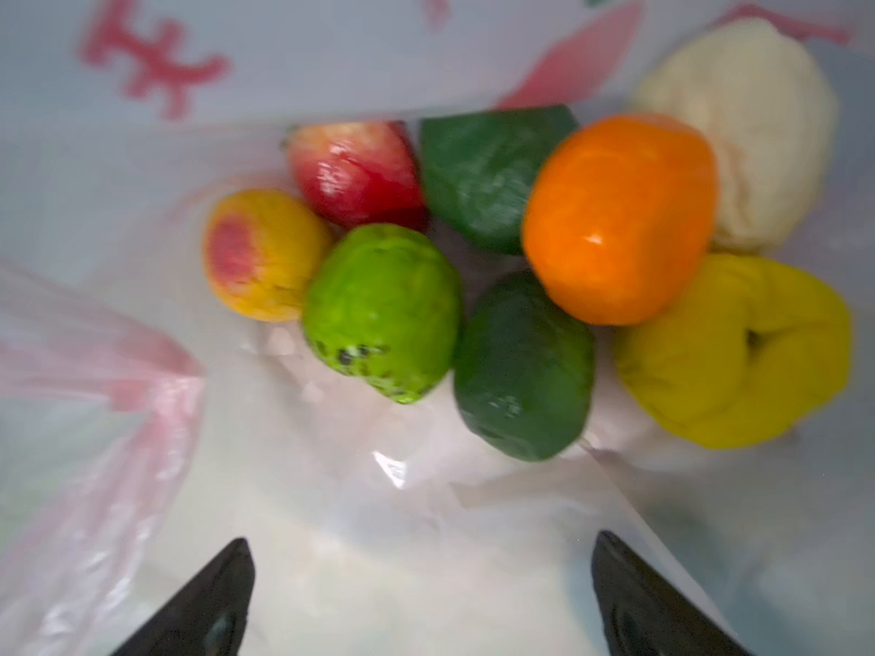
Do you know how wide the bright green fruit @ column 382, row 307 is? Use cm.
Roughly 6.6 cm.
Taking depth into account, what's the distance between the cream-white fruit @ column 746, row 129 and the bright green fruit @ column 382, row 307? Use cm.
roughly 12.9 cm
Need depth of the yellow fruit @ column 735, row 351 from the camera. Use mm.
I'd say 122 mm.
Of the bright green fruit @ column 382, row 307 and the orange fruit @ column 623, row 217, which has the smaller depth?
The closer one is the orange fruit.
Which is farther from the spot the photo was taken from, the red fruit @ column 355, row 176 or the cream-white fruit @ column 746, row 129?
It's the red fruit.
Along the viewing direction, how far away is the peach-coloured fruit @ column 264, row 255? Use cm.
The peach-coloured fruit @ column 264, row 255 sits about 16.1 cm away.
